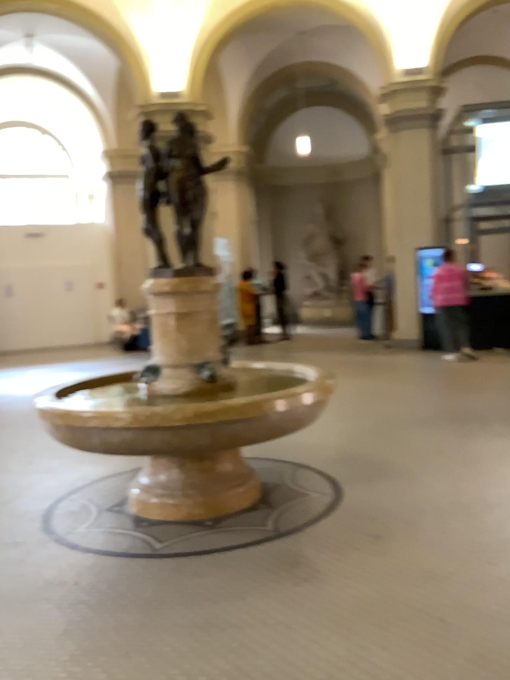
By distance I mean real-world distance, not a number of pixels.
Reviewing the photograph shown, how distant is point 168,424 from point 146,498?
86 cm

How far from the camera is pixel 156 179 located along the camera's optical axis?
174 inches

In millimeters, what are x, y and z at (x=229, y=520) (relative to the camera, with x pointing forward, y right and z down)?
(4177, -148, 1080)

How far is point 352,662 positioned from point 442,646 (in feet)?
1.20

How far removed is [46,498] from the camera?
191 inches

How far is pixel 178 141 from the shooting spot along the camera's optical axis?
4.53 m

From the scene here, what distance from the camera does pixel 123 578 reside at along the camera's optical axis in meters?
3.50

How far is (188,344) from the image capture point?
447 cm

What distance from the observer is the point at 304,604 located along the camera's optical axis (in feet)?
10.2

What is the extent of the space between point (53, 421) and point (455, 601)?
7.71ft

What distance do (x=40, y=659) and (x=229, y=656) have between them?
763 millimetres

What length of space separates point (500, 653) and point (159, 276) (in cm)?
287

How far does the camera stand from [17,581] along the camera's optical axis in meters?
3.56

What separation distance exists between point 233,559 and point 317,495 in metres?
1.01

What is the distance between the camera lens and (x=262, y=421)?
3855 mm

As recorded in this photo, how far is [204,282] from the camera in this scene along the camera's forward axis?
4.50 meters

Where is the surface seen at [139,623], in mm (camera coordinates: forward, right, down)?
(3035, -495, 1223)

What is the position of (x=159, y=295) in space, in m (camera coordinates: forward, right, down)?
(4.45, -0.61, -0.28)
